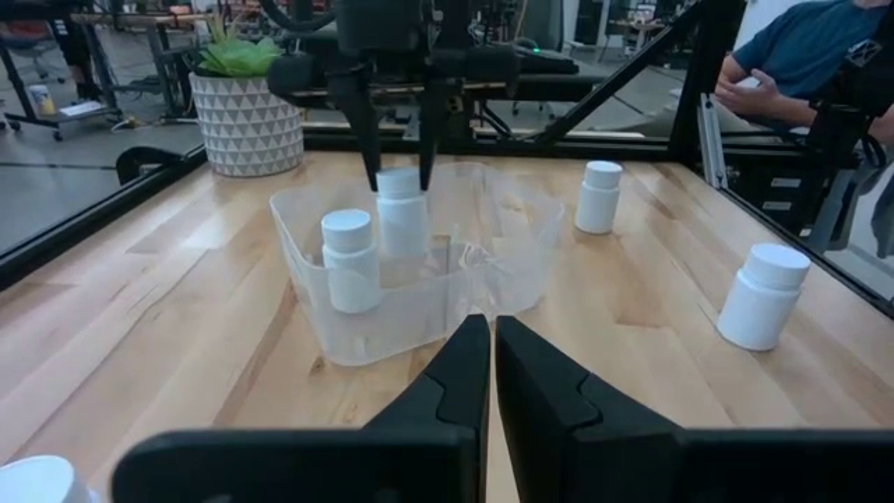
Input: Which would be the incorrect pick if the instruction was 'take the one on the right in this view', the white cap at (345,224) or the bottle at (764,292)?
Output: the white cap
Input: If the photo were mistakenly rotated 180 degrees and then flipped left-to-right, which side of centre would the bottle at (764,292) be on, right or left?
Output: right
